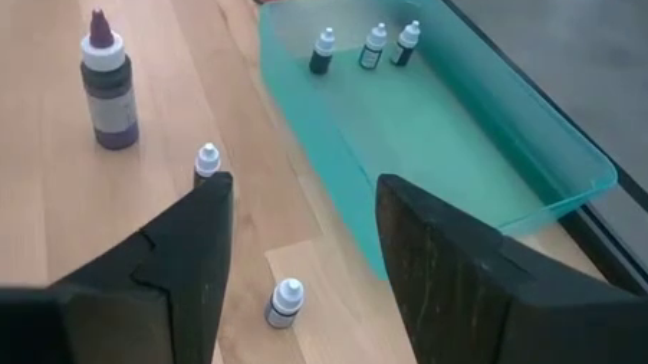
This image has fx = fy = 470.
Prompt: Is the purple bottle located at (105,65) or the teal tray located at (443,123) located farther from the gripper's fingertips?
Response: teal tray

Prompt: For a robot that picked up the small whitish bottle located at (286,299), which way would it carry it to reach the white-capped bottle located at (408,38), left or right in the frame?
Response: right

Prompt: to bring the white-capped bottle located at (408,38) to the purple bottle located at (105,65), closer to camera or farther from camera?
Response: closer

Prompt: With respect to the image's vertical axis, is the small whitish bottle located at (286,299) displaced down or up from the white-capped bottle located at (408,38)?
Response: down

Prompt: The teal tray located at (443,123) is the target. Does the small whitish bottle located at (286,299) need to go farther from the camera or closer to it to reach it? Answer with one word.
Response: farther

